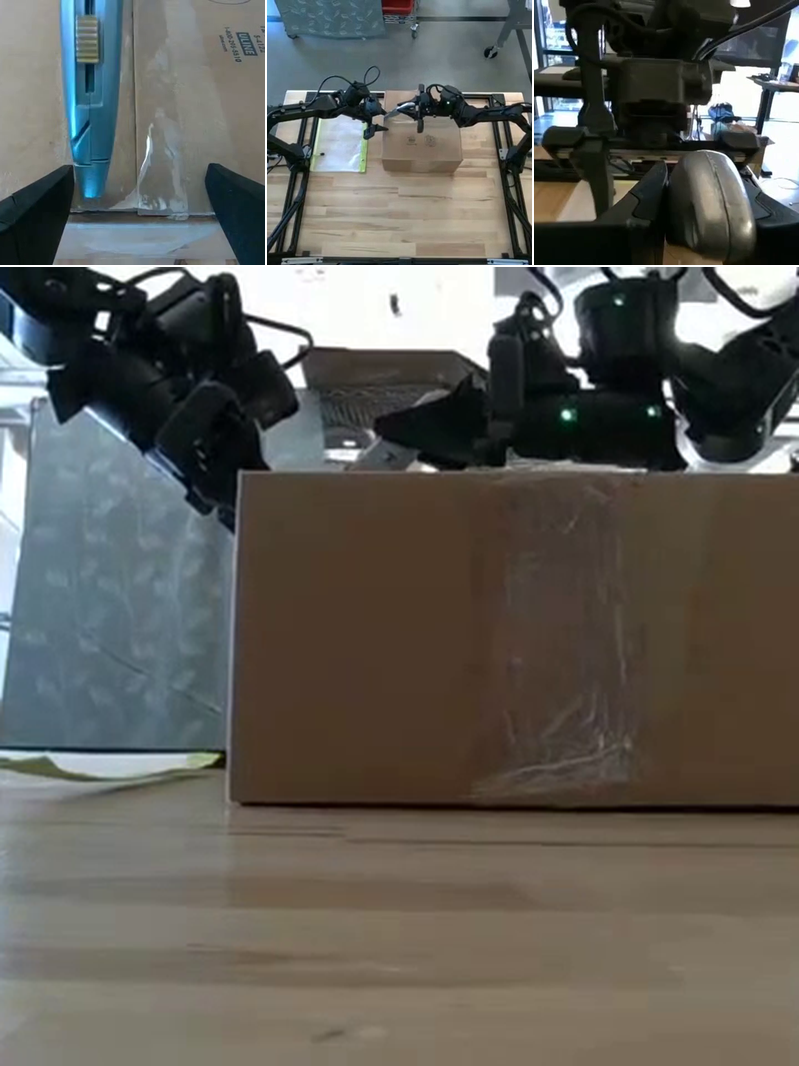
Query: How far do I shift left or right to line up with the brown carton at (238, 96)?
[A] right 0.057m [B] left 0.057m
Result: A
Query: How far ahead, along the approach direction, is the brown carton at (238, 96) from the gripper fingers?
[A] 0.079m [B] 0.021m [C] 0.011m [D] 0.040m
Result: D
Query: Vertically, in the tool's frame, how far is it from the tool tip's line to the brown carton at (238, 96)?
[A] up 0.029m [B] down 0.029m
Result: A
